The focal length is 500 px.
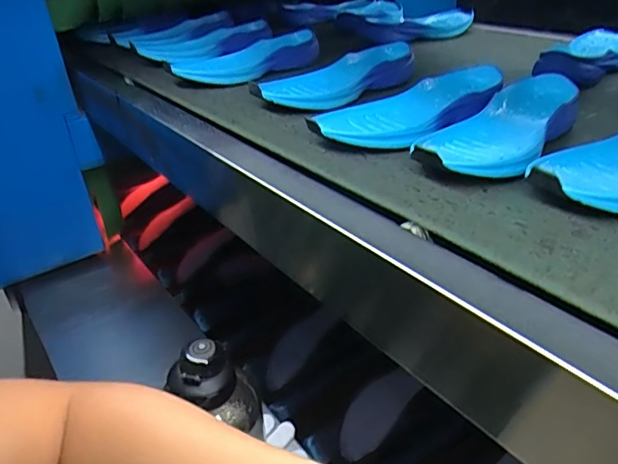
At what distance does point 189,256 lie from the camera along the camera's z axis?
1062 mm

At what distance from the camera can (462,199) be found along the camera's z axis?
1.473 ft

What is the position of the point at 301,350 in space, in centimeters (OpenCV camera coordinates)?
(-1.2, 19.8, 83.8)

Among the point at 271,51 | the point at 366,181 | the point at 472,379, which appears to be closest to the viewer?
the point at 366,181

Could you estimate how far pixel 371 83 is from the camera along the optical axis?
696mm

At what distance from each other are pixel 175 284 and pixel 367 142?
0.660 m

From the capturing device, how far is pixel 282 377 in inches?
32.57

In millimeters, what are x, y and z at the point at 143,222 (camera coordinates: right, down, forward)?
(-381, -22, 1159)

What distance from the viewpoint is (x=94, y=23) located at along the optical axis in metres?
0.894

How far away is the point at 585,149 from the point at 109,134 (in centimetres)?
74.4

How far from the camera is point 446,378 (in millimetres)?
705

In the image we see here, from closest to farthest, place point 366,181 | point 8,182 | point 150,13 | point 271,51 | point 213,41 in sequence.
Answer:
point 366,181, point 271,51, point 213,41, point 150,13, point 8,182

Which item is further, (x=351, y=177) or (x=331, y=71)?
(x=331, y=71)

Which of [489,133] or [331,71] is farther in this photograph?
[331,71]

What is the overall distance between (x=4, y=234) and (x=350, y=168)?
3.550 feet

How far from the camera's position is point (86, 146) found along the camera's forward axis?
0.976 m

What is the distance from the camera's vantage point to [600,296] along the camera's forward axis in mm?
329

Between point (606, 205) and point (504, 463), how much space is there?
1.346 feet

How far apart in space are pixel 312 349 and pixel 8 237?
34.60 inches

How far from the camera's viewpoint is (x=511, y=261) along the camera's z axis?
36.6 cm

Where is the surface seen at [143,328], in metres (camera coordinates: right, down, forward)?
(-0.311, 0.181, 0.941)

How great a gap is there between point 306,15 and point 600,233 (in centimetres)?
83.2

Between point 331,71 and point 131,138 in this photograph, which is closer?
point 331,71
